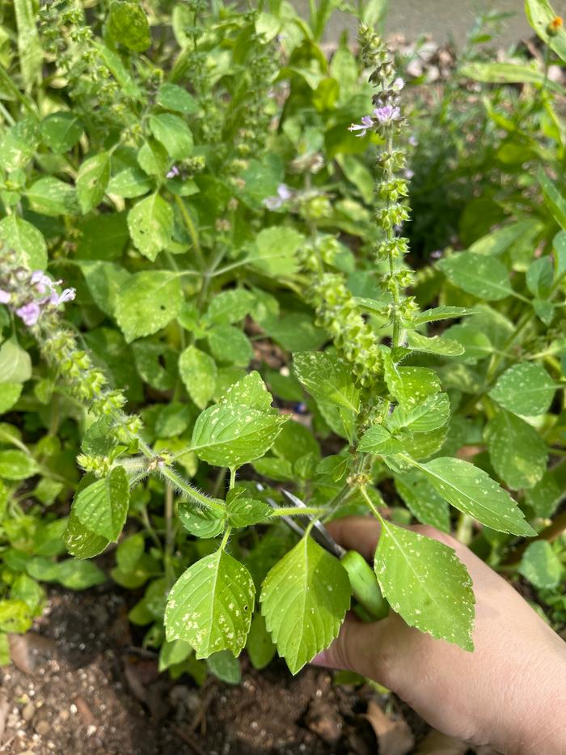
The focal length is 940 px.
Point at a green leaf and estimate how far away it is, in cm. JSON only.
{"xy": [305, 601], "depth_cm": 35.8}
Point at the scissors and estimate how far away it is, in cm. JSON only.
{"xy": [347, 558], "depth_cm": 38.8}
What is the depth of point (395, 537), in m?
0.358
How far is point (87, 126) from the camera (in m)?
0.442
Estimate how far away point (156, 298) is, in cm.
44.5
